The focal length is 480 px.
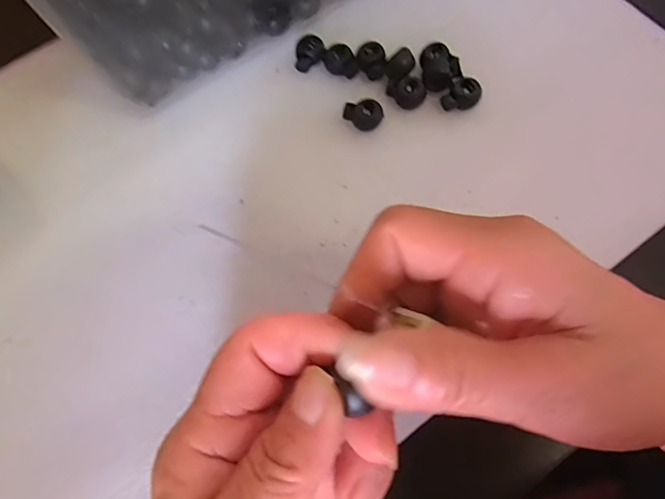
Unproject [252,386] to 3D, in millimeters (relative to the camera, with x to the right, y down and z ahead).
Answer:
(-25, 43, 152)

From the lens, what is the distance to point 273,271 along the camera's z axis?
0.865ft

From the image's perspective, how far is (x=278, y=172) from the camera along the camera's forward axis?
28.7cm

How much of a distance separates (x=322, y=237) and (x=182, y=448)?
0.148m

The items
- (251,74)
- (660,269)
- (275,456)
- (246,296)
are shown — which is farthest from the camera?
(660,269)

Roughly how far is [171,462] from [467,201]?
20.3cm

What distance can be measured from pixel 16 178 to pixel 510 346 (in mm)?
316

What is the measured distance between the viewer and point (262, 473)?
13.6 centimetres

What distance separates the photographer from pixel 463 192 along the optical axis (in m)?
0.277

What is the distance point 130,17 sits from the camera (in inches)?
9.84

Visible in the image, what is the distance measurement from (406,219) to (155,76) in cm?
21.1

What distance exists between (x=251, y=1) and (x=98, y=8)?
0.086m

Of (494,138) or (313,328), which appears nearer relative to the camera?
(313,328)

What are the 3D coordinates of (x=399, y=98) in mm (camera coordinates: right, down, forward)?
(41, -93, 295)

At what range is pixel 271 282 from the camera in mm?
261

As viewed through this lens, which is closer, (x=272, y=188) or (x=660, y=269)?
(x=272, y=188)

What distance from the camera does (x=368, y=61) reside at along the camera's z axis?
0.997 ft

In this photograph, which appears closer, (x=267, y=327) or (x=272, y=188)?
(x=267, y=327)

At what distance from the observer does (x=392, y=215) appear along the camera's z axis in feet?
0.527

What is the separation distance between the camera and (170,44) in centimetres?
27.6

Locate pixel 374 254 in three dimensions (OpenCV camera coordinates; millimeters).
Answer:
(14, 2, 160)

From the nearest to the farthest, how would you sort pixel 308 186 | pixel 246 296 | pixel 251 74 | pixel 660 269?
pixel 246 296, pixel 308 186, pixel 251 74, pixel 660 269

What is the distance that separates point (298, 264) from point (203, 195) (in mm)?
76
